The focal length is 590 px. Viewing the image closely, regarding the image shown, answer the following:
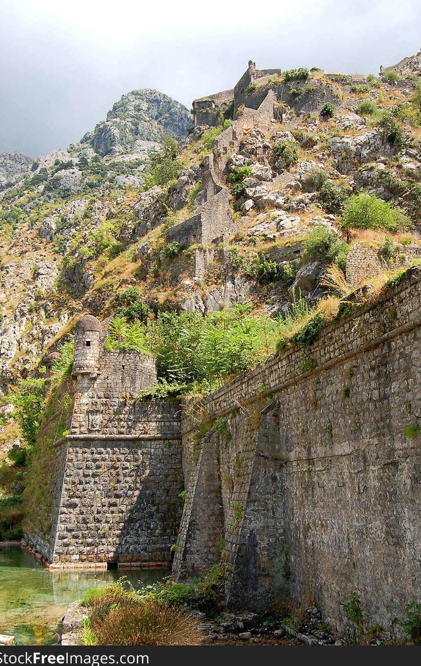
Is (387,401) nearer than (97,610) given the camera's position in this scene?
Yes

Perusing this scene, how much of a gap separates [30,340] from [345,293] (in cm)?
4171

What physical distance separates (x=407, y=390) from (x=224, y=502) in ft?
24.7

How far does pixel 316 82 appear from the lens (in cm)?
5211

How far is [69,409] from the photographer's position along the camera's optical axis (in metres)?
18.1

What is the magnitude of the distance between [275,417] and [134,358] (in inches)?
319

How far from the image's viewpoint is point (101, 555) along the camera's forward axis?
16373 millimetres

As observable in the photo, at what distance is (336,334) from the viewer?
8564mm

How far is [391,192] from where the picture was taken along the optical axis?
125 feet

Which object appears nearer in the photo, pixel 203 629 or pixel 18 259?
pixel 203 629

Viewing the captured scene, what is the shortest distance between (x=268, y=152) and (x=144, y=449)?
3056 centimetres

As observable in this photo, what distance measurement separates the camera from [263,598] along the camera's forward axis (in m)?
10.1

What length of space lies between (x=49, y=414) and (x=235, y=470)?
467 inches

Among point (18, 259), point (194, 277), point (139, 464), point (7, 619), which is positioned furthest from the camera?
point (18, 259)

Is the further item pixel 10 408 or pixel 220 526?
pixel 10 408

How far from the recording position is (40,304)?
49.9 metres

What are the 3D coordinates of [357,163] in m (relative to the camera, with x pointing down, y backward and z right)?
(-12.11, -41.79, 10.48)

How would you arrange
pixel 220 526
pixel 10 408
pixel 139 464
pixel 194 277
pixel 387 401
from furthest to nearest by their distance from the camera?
pixel 10 408 → pixel 194 277 → pixel 139 464 → pixel 220 526 → pixel 387 401

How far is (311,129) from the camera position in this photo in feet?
155

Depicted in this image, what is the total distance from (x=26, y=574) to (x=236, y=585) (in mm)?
8461

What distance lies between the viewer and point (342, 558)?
814cm

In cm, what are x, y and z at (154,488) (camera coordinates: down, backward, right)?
(462, -1745, -166)

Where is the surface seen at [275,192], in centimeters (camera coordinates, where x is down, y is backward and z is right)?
(-922, -3851, 429)
